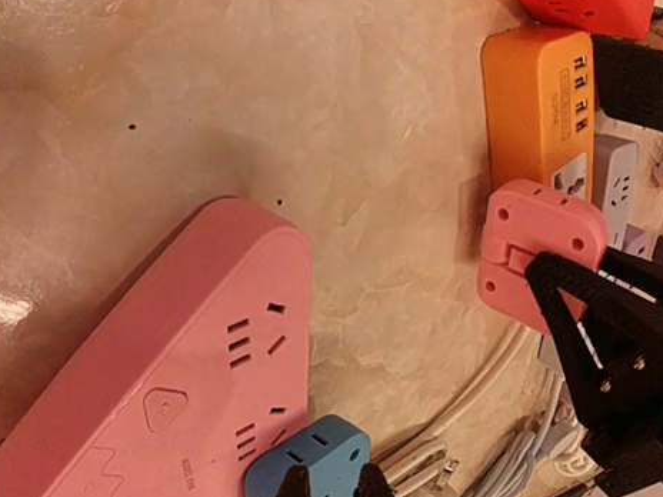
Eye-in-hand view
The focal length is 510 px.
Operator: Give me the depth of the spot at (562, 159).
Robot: 0.216 metres.
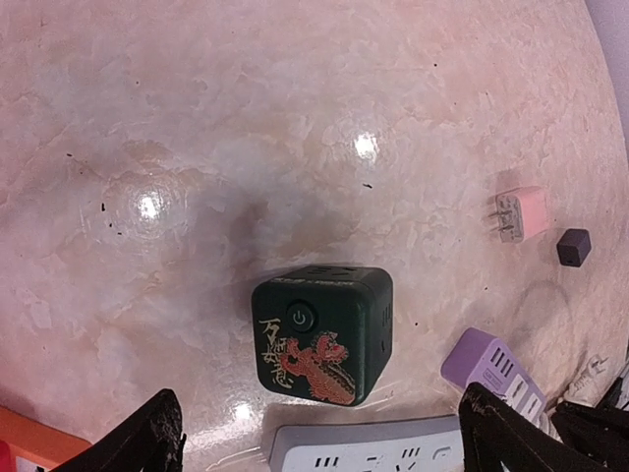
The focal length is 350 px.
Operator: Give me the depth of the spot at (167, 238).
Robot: 0.179 metres.
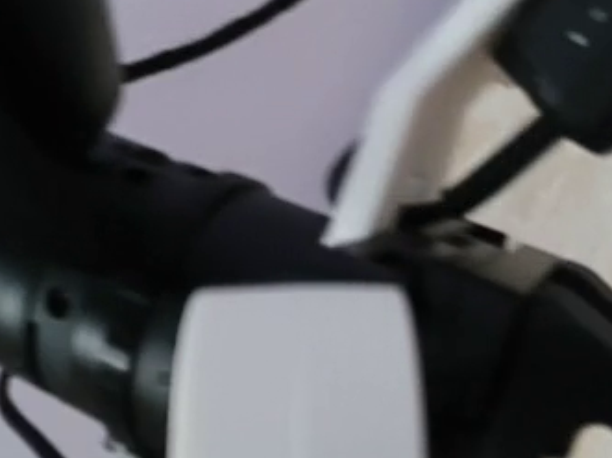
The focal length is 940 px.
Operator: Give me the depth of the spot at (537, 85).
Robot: 0.151 metres.
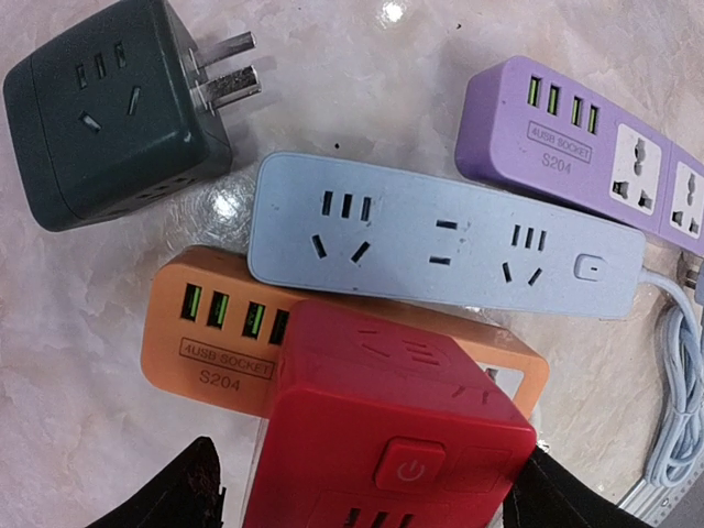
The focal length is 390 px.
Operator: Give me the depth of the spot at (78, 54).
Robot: 0.075 metres.
